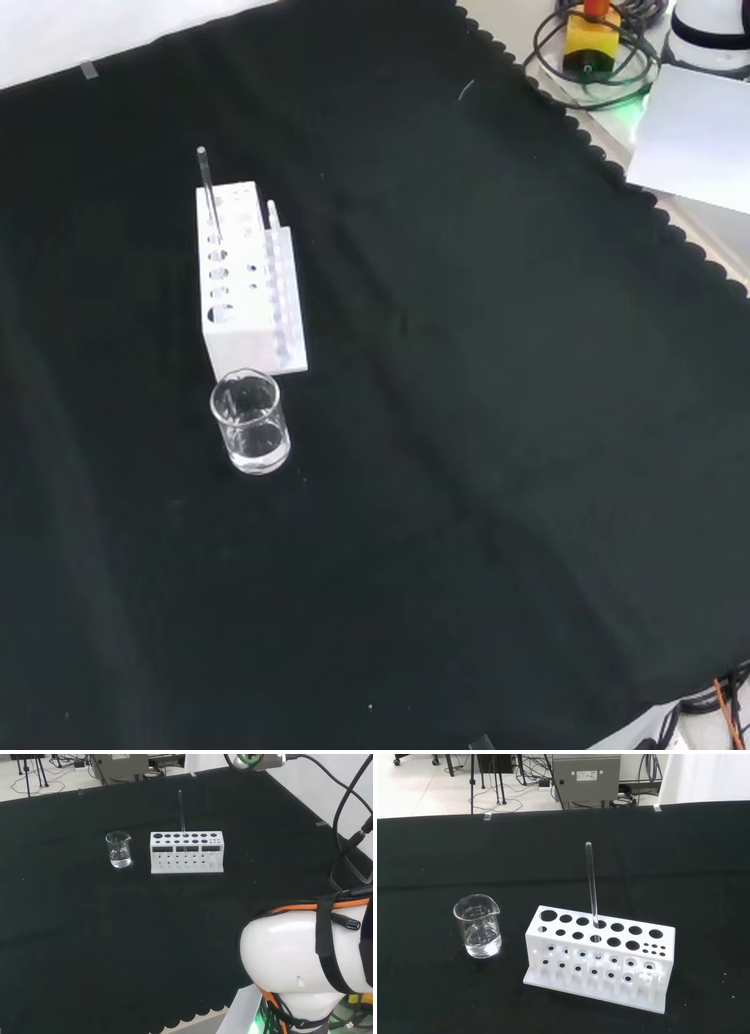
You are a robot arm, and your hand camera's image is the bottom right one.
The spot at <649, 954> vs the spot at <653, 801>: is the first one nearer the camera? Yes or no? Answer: Yes
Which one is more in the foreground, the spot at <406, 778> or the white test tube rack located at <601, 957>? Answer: The white test tube rack located at <601, 957>
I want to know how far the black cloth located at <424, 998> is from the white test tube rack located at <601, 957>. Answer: 29.3 centimeters
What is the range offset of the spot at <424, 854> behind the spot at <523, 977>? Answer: 29.2 centimeters
